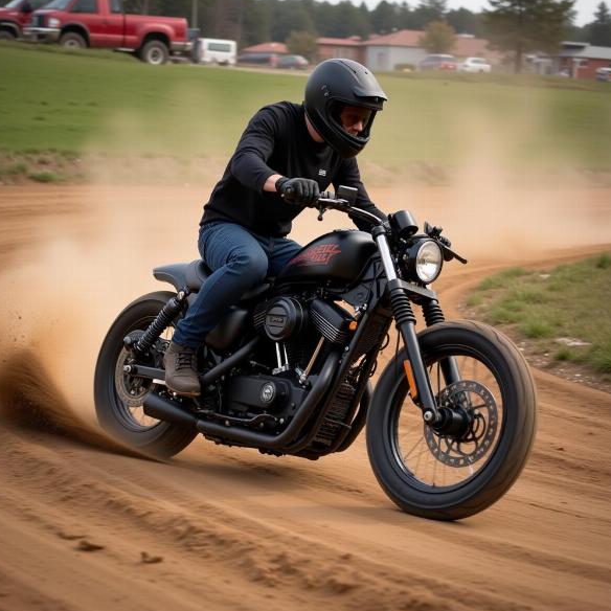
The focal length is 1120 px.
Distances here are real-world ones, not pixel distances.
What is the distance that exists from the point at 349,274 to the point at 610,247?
1180 cm

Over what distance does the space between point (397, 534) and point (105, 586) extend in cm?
148

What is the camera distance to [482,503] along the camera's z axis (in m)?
5.18

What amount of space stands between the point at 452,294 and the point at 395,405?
702cm

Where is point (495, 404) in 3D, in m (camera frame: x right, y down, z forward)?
(0.88, 0.46, 5.17)

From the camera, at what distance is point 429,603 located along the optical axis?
4053mm

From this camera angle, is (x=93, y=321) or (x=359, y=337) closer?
(x=359, y=337)

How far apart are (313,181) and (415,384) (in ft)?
3.66

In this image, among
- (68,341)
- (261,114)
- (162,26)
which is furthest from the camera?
(162,26)

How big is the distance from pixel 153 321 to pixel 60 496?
183 cm

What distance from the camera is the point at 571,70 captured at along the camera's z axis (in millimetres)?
50544

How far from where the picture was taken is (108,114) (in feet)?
83.4

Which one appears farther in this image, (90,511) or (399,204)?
(399,204)

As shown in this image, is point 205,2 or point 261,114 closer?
point 261,114

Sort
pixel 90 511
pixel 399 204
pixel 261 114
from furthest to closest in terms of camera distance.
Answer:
pixel 399 204
pixel 261 114
pixel 90 511

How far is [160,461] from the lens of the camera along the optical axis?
6.52 m

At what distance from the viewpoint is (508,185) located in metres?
24.3

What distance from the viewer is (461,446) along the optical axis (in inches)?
213

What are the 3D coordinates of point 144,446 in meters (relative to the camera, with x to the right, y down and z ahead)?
(-0.98, 0.86, 6.82)

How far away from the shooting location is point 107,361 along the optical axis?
290 inches

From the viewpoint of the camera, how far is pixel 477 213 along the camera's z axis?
772 inches

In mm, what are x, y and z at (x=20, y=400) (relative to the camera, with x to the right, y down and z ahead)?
(-1845, 613, 7235)

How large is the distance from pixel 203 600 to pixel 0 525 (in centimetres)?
125
